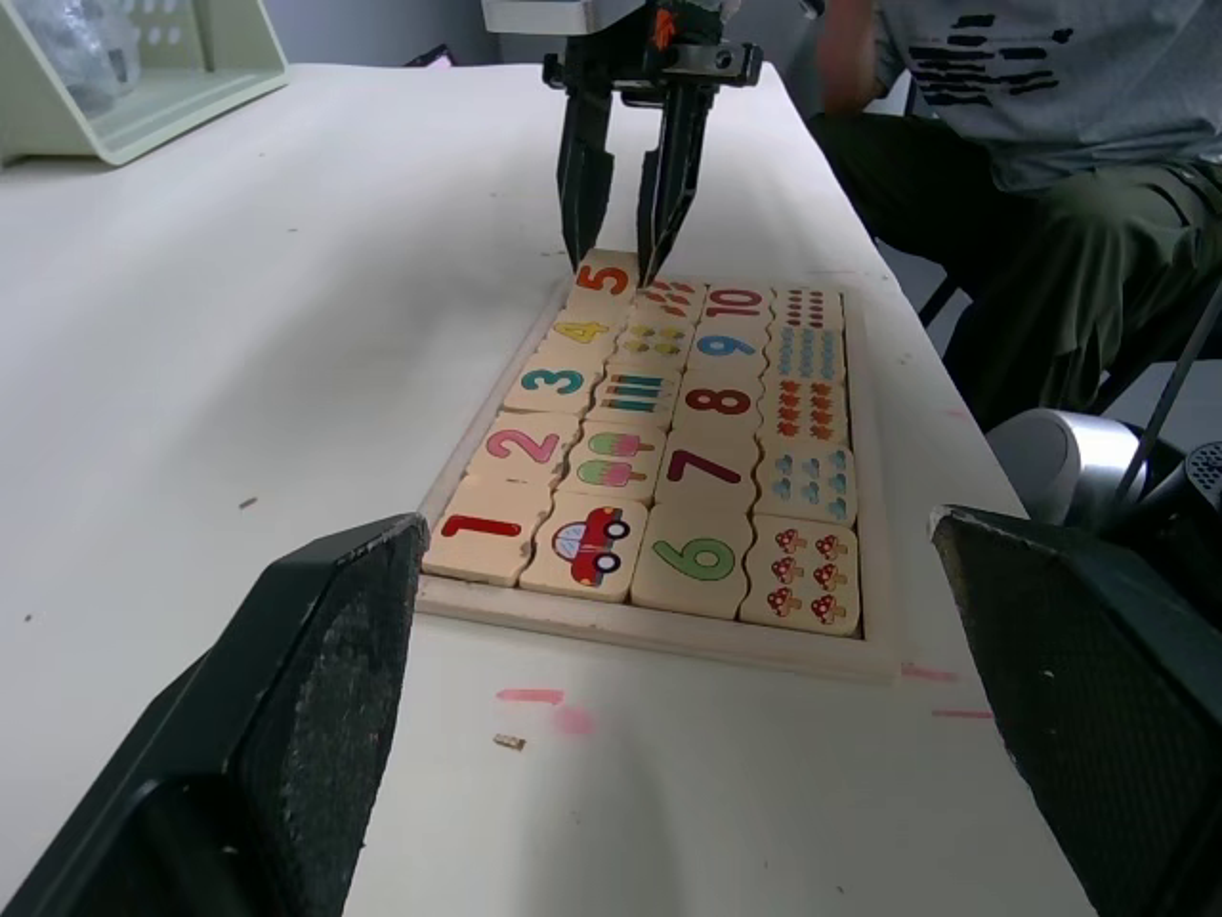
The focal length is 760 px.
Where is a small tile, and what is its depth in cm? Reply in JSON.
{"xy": [489, 520], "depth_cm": 20.7}
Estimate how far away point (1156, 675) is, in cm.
6.2
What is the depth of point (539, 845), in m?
0.142
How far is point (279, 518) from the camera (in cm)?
21.5
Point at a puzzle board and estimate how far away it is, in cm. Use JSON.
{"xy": [663, 476], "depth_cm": 22.1}
